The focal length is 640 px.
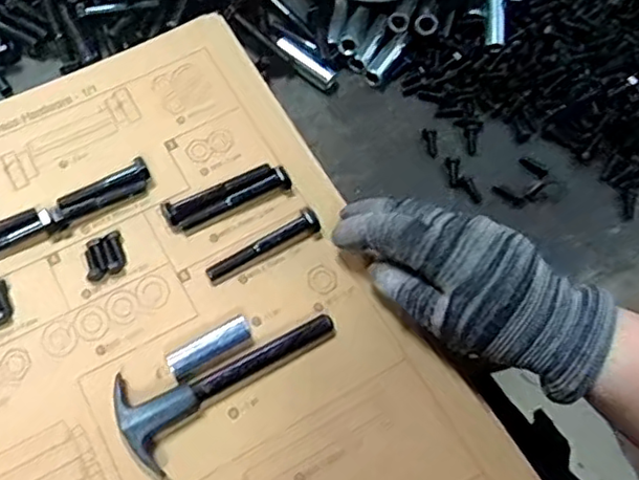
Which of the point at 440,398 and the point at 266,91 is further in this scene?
the point at 266,91

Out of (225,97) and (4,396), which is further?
(225,97)

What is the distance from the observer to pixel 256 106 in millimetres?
437

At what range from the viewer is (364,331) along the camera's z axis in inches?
15.43

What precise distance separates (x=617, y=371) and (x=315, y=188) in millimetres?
190

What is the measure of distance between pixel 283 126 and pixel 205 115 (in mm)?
54

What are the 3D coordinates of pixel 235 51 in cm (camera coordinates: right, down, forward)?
(-6.1, -13.6, 45.3)

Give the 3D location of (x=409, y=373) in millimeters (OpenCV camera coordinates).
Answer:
(48, 74, 388)

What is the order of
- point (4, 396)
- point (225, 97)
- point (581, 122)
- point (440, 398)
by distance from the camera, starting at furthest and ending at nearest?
point (581, 122), point (225, 97), point (440, 398), point (4, 396)

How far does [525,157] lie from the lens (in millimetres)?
490

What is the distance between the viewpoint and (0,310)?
13.90 inches

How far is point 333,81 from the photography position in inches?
18.94

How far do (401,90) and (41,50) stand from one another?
27.6 cm

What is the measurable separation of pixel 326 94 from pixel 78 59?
186 millimetres

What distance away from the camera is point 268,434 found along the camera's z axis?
0.364 meters

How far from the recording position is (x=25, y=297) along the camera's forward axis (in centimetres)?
36.3

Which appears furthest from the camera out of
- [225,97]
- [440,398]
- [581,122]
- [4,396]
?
[581,122]

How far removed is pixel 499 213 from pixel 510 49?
0.126 meters

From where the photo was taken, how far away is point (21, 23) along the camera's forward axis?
0.439 m

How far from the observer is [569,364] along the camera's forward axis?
345mm

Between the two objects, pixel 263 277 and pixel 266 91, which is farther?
pixel 266 91

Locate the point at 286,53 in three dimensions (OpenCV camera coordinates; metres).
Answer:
(-0.025, -0.140, 0.476)

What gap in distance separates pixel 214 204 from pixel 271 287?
62mm
